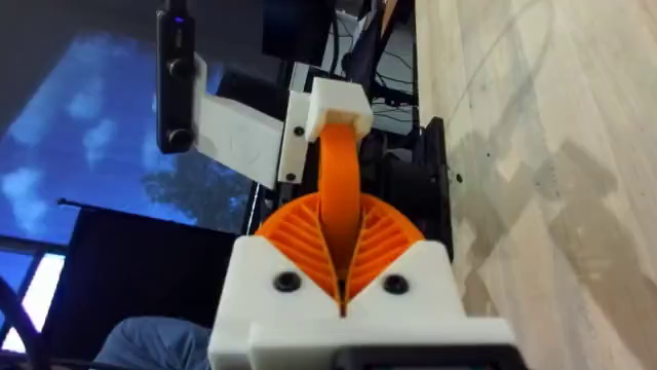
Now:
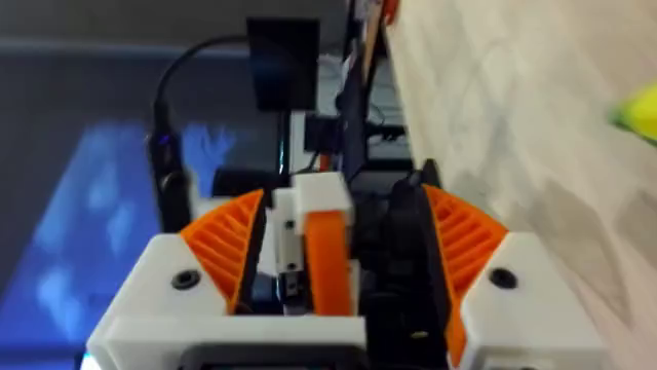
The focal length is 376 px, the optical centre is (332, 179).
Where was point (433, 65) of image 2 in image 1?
[462, 21]
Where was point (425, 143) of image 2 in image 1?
[436, 101]
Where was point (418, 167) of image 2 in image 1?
[422, 124]
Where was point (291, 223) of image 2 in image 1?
[300, 129]
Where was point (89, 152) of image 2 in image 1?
[78, 60]
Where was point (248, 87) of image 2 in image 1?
[256, 29]
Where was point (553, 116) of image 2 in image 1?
[587, 76]
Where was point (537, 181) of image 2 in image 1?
[552, 142]
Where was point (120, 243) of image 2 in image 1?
[97, 159]
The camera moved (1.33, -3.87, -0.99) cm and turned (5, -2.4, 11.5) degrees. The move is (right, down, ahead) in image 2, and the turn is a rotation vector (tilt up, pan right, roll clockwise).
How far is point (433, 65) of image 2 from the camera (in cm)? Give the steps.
In image 1: (462, 21)
Lens distortion: small
Corrected for the turn = (462, 21) rotated by (-5, 2.4, -11.5) degrees = (445, 33)
Parallax in y = 33 - 65 = -32 px
Pixels from centre = 33 - 179 = -146 px
Depth = (focal length * move down - pixels from centre * move ahead) / parallax = (376 * (-3.87) - (-146) * (-0.99)) / (-32) = (-1455.12 - 144.54) / (-32) = -1599.66 / (-32) = 50.0 cm
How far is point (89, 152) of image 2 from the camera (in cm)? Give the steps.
In image 1: (78, 60)
Lens distortion: small
Corrected for the turn = (78, 60) rotated by (-5, 2.4, -11.5) degrees = (90, 146)
Parallax in y = 146 - 152 = -6 px, too small to triangulate
Depth by eye: about 273.5 cm
